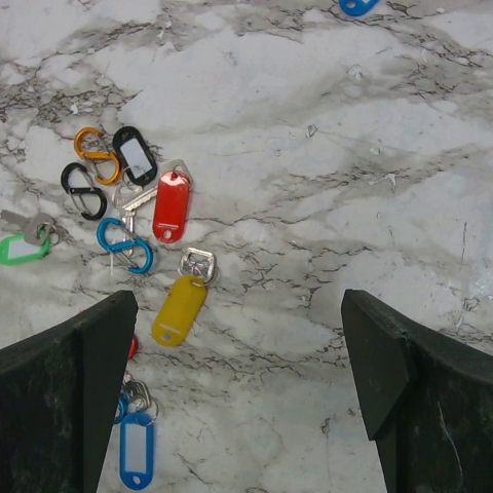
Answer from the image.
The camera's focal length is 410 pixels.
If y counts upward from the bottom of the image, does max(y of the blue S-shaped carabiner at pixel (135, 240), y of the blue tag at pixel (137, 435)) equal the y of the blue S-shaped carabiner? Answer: yes
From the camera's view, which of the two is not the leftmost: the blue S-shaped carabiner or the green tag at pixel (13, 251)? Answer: the blue S-shaped carabiner
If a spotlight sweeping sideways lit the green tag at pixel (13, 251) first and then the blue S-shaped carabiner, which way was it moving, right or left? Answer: right
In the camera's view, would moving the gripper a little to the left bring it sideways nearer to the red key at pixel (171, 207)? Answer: yes
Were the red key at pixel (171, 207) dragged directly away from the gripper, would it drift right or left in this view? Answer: left
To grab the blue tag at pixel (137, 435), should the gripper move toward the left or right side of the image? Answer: left
